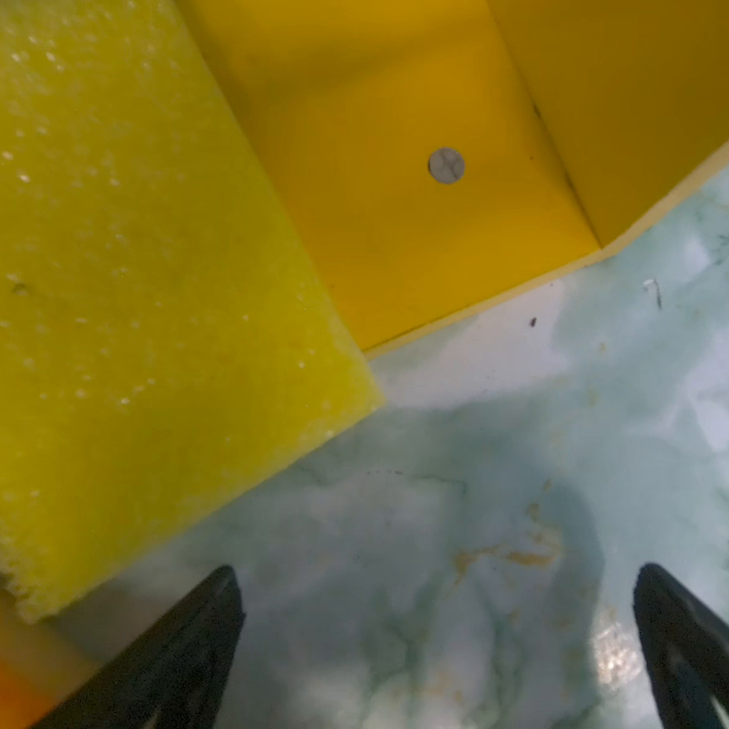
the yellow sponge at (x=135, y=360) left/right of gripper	left
